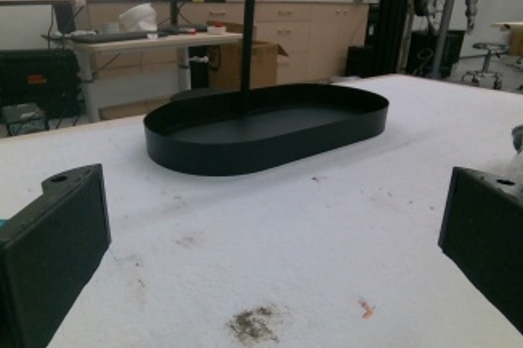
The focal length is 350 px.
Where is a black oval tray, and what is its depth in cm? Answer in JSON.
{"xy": [223, 133], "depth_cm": 39.1}
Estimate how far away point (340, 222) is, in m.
0.235
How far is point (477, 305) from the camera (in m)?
0.170
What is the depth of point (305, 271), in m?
0.191
